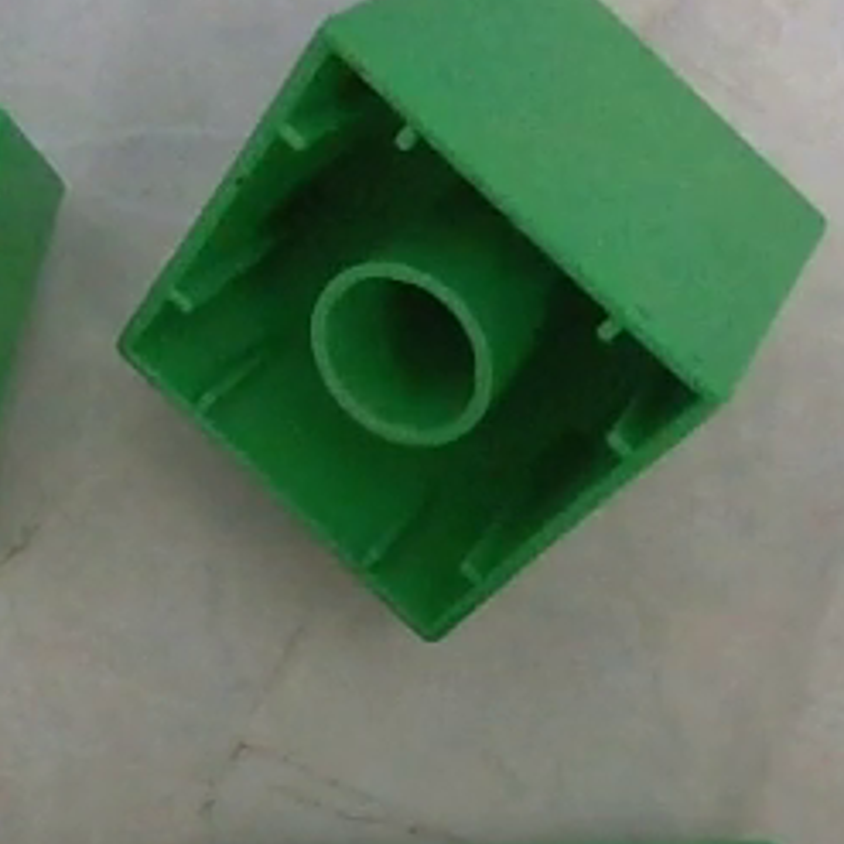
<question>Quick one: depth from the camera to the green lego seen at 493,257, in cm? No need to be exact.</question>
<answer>9 centimetres</answer>
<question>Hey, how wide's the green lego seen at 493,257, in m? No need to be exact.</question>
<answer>0.04 metres</answer>
